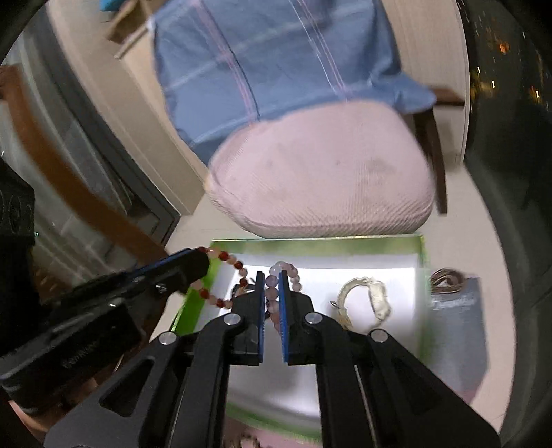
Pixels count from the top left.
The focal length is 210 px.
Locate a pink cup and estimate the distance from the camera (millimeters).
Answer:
Can't see any pink cup.
Does this frame include the green box? Yes or no?
Answer:
Yes.
